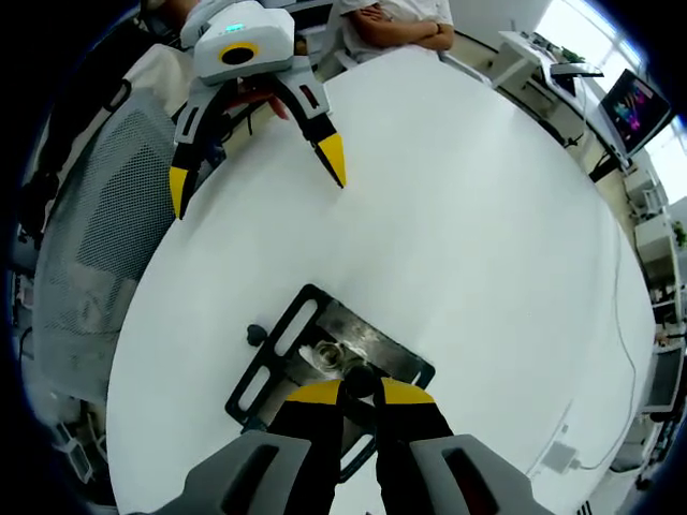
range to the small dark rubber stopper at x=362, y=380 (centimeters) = 11.9
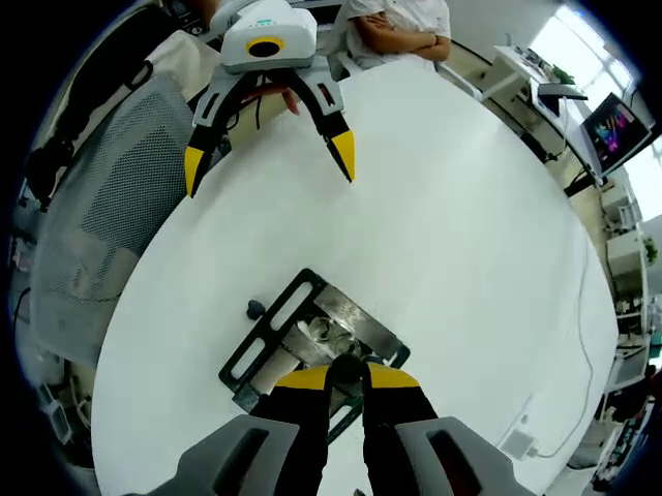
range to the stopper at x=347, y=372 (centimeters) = 11.6
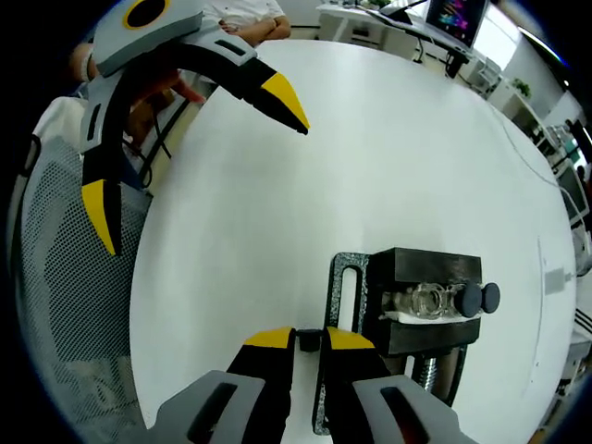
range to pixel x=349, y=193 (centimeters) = 16.0
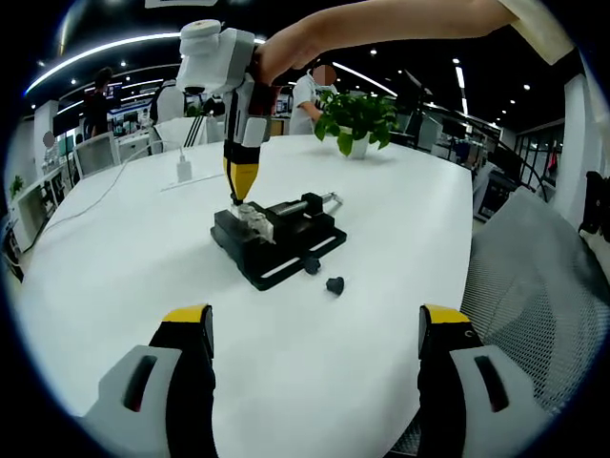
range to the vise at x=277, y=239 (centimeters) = 22.3
